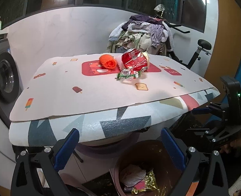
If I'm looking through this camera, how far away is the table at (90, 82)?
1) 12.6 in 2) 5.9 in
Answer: 1
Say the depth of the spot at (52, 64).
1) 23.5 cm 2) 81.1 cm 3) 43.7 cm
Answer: 3
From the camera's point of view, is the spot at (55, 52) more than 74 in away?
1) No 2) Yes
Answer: 1
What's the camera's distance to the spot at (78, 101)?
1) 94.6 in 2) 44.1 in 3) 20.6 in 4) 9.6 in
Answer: 4
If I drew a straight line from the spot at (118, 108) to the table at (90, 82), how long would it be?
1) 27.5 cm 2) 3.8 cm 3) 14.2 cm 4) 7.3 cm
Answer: 3
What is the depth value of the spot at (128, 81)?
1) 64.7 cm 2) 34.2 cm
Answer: 2
